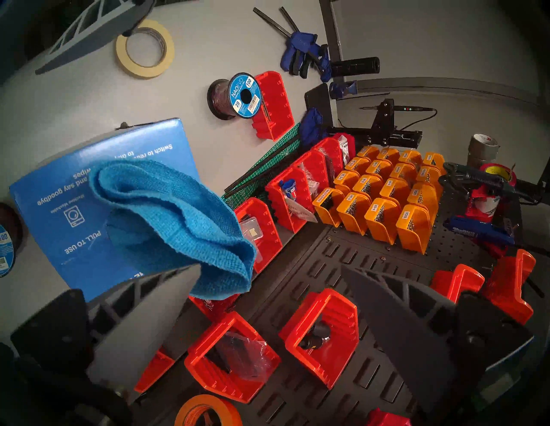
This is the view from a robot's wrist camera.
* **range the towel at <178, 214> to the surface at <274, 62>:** 62.4 centimetres
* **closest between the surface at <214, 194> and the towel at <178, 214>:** the towel at <178, 214>
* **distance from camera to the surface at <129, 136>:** 18.9 centimetres
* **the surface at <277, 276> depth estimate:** 53.0 centimetres
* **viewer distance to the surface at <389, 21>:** 147.8 centimetres
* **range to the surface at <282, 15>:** 54.6 centimetres
